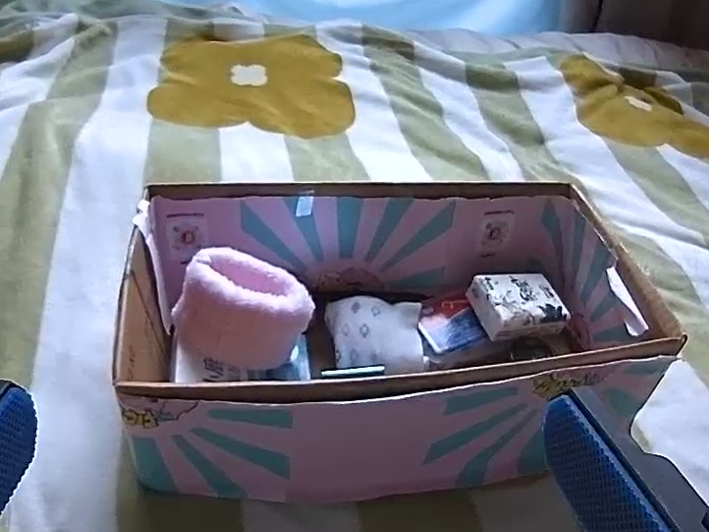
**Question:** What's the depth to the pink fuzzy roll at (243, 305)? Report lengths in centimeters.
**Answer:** 33.3 centimeters

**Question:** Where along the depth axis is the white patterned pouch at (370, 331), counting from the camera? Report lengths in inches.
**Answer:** 15.1 inches

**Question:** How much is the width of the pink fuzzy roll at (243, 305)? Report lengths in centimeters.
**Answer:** 7.5 centimeters

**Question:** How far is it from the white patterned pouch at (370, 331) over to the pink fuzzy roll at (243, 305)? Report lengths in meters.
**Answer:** 0.096 meters

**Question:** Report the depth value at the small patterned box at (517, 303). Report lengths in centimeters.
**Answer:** 38.9 centimeters

